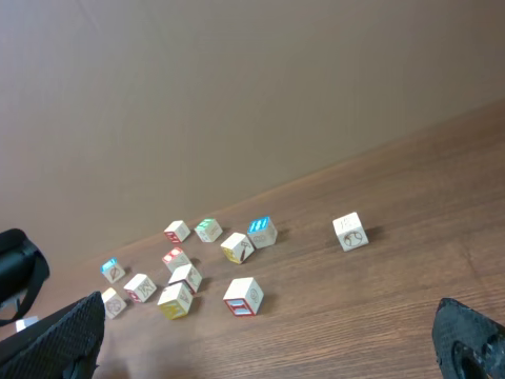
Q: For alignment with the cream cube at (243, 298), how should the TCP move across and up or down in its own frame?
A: Left by 0.029 m, then down by 0.187 m
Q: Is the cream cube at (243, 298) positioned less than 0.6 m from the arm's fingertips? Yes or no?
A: Yes
